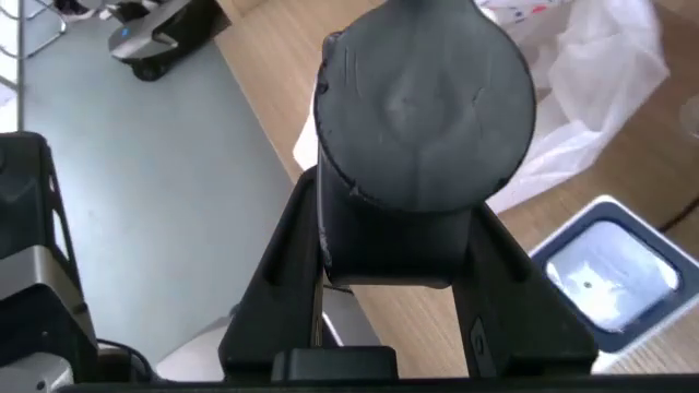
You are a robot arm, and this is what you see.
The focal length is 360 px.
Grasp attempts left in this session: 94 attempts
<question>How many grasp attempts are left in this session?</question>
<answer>94 attempts</answer>
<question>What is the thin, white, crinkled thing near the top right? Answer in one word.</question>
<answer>Bag</answer>
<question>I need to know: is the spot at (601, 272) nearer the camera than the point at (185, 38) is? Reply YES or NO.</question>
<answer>YES</answer>
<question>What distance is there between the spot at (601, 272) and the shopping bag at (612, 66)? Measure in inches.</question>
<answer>7.4 inches or so.</answer>
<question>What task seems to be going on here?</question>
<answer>Picking up a black object</answer>
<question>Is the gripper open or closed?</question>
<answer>Closed on an object</answer>
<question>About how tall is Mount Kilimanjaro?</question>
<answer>About 5,895 metres</answer>
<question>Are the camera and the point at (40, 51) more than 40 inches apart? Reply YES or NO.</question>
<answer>YES</answer>
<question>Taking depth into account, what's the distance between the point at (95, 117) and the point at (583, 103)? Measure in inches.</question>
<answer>Estimated: 89.4 inches.</answer>
